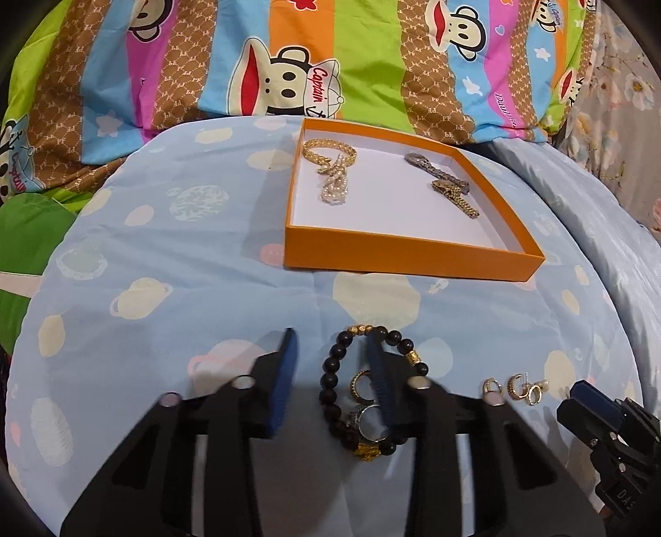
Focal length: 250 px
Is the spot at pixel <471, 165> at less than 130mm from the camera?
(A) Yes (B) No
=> (B)
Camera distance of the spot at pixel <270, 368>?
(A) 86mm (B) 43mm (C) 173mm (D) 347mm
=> (A)
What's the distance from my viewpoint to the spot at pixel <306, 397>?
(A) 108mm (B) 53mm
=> (A)
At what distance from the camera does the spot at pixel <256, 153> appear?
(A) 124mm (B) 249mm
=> (B)
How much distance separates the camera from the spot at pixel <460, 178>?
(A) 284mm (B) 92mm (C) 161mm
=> (A)
